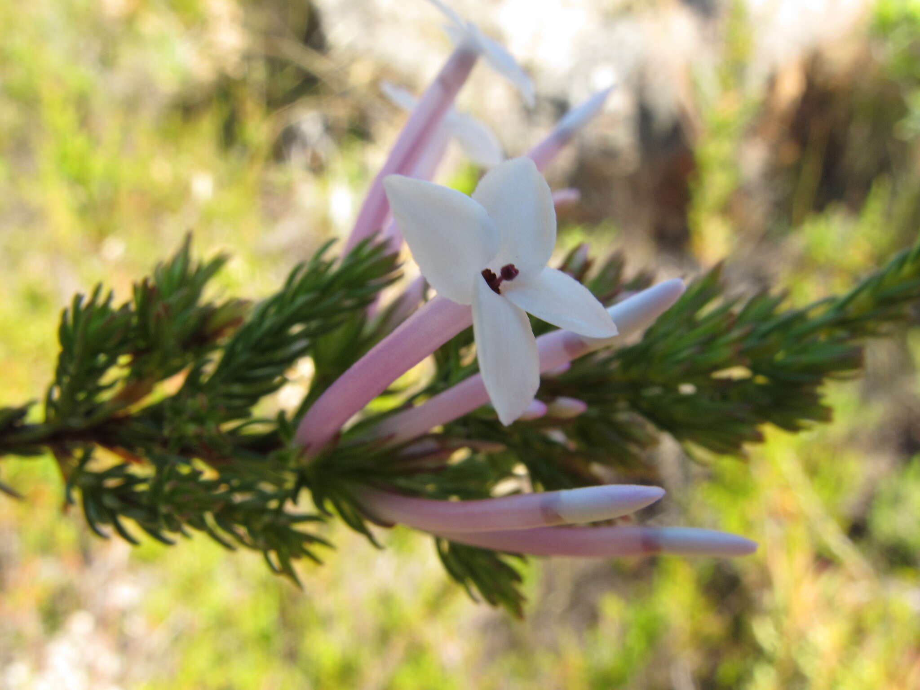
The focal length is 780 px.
the depth at the pink flower tube at pixel 608,540, in centimetres?
8.1 cm
Camera-to-white flower at pixel 497,271 range, in centimetres?
6.9 cm
Work out how far the flower petal at pixel 504,351 is from the camera's viewpoint. I need it in centimetres.
6.2 cm
What's the as-the-crow-flies distance from the white flower tip at pixel 603,502 to the pink flower tube at pixel 608,540, in centimetres?
1.3 cm
